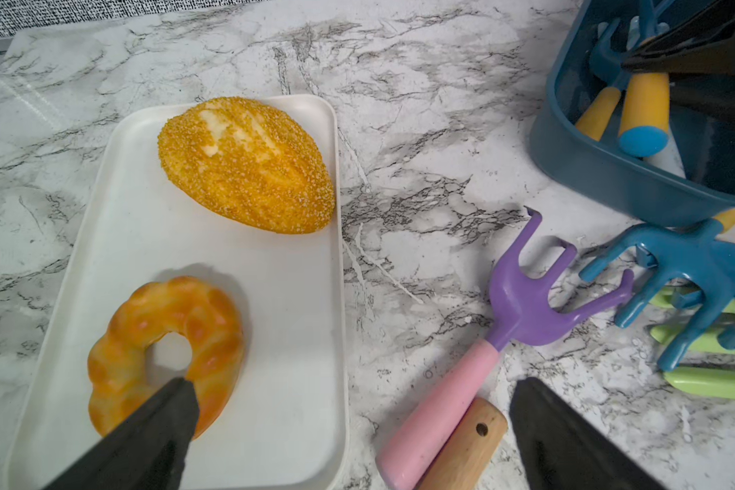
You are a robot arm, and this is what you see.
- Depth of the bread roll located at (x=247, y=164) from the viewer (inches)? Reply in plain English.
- Looks like 9.7 inches.
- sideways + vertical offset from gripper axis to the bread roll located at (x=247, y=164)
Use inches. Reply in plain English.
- The move is 2.9 inches left and 0.0 inches up.
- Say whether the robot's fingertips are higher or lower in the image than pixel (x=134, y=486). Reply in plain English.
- In the image, the robot's fingertips appear higher than pixel (x=134, y=486).
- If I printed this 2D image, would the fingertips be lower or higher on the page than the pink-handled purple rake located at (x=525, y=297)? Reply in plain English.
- The fingertips are lower in the 2D image.
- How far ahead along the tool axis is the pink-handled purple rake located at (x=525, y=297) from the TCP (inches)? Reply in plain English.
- It's 4.6 inches.
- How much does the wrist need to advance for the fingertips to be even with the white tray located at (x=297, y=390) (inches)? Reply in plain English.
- Looks like 3.5 inches.
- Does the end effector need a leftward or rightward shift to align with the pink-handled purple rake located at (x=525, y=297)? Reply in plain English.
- Right, I think.
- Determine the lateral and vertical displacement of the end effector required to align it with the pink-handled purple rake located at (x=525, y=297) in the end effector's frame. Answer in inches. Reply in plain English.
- The sideways and vertical offset from the gripper's axis to the pink-handled purple rake located at (x=525, y=297) is 4.8 inches right and 2.8 inches down.
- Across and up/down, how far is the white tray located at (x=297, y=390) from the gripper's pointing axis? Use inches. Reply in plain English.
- The sideways and vertical offset from the gripper's axis to the white tray located at (x=297, y=390) is 1.3 inches left and 4.8 inches down.
